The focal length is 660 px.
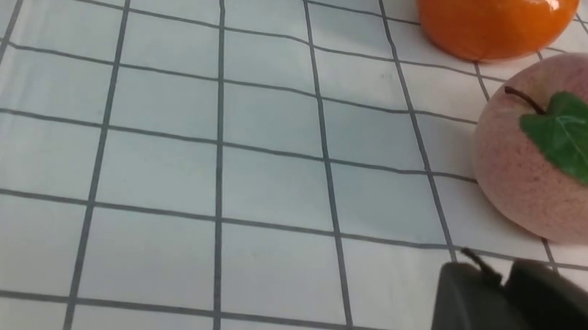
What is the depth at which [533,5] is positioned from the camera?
1.131ft

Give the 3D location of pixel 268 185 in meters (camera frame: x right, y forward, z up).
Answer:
(-0.011, 0.274, -0.008)

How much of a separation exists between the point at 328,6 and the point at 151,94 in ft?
0.452

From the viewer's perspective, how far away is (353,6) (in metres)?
0.388

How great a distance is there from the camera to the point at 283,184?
276 millimetres

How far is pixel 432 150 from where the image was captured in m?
0.320

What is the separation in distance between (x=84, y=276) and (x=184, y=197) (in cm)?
5.1

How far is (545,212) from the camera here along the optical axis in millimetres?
269

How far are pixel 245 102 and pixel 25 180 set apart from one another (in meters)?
0.106

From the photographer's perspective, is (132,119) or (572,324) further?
(132,119)

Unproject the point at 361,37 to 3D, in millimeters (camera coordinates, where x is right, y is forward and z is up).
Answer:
(37, 368, 70)

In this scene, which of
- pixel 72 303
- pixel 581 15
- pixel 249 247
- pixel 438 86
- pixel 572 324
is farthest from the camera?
pixel 581 15

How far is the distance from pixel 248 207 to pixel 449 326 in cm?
15.6

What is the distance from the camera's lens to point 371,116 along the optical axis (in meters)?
0.324

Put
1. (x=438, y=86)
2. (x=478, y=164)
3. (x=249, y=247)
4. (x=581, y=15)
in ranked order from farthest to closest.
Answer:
(x=581, y=15), (x=438, y=86), (x=478, y=164), (x=249, y=247)

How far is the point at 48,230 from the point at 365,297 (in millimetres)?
118

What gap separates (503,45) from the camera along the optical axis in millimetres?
357

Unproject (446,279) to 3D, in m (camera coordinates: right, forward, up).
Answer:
(0.026, 0.116, -0.019)

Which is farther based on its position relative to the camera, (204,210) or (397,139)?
(397,139)

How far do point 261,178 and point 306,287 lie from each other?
0.051 m

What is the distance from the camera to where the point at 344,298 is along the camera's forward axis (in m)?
0.249

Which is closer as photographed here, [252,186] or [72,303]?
[72,303]

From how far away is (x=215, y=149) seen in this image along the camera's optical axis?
0.277 m
